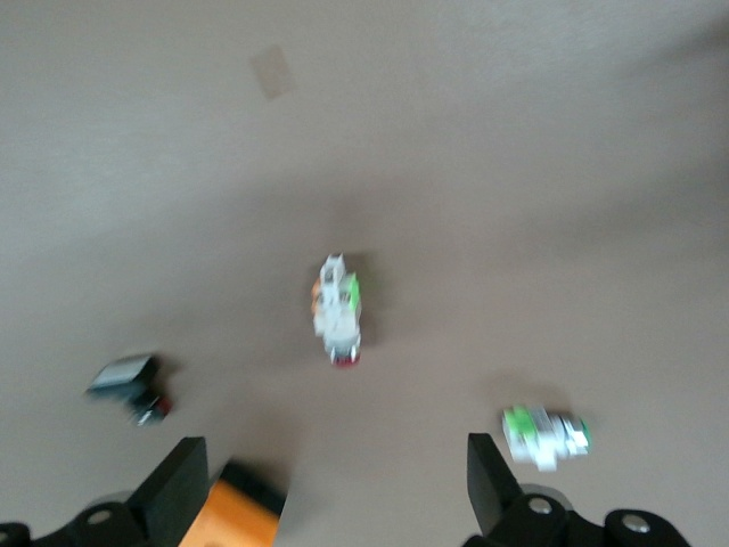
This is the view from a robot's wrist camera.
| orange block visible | Yes. |
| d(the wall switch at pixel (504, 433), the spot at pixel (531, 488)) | No wall switch visible. |
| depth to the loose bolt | Not in frame. |
